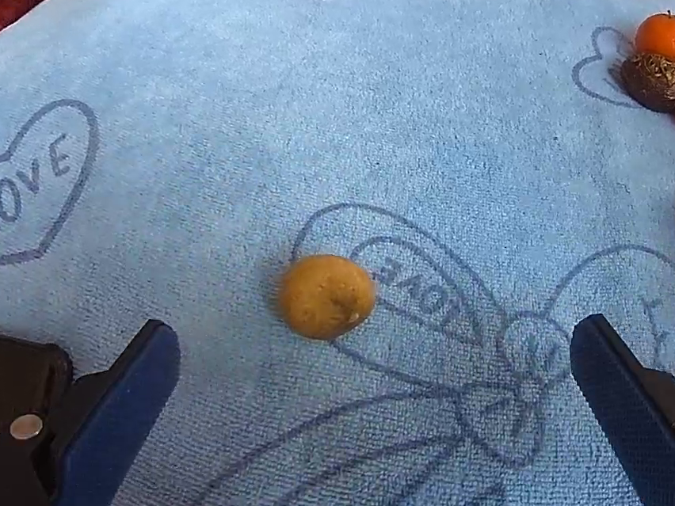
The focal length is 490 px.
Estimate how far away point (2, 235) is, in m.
0.14
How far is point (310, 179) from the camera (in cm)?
18.6
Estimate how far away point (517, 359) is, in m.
0.14
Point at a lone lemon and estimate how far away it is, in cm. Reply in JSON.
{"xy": [326, 296], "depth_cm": 13.0}
